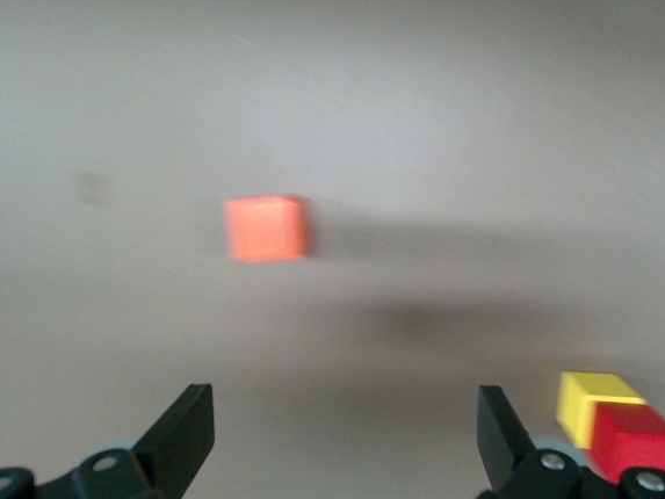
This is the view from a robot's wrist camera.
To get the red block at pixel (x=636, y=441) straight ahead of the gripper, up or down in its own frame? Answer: down
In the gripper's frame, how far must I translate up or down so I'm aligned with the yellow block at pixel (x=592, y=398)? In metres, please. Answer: 0.099 m down
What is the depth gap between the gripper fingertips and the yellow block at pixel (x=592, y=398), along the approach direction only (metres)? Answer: about 0.198 m
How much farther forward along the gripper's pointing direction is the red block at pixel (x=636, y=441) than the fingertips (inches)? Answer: about 5.7 in
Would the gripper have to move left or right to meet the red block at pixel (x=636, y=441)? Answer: right
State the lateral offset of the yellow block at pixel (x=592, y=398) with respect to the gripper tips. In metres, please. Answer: 0.190 m right
